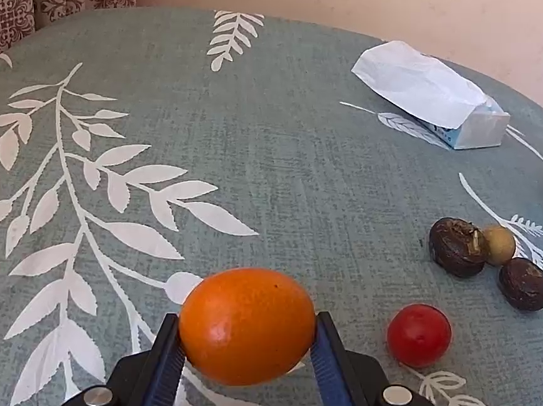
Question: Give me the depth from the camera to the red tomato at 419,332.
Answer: 149 mm

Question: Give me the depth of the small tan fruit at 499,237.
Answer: 204 mm

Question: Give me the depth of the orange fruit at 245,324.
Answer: 99 mm

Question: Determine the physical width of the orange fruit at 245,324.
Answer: 39 mm

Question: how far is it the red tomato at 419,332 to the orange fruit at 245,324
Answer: 92 mm

